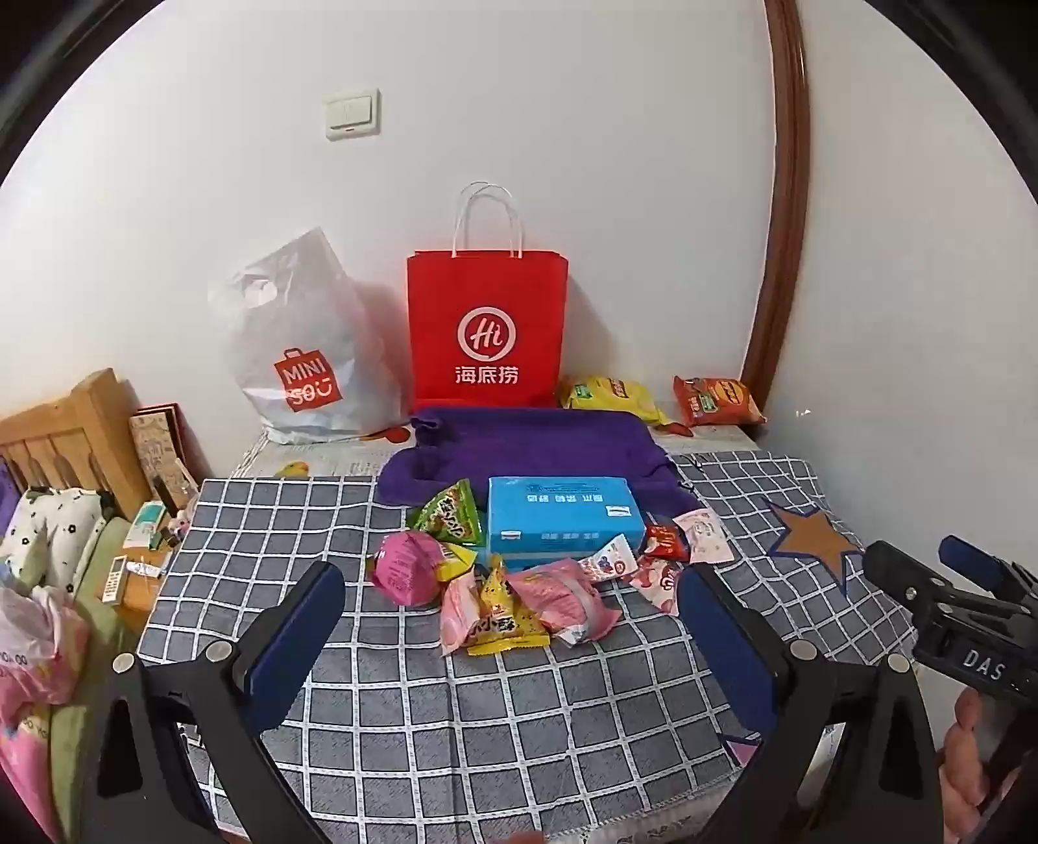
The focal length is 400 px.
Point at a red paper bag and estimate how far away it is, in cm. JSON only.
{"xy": [484, 315], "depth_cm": 54.7}
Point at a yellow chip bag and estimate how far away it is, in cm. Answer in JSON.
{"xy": [506, 625], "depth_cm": 30.5}
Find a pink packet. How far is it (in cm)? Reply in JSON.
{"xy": [556, 590], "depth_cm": 30.1}
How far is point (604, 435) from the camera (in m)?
0.608
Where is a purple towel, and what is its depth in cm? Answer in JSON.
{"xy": [477, 443], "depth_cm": 58.5}
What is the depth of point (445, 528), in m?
0.403
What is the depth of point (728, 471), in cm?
55.0
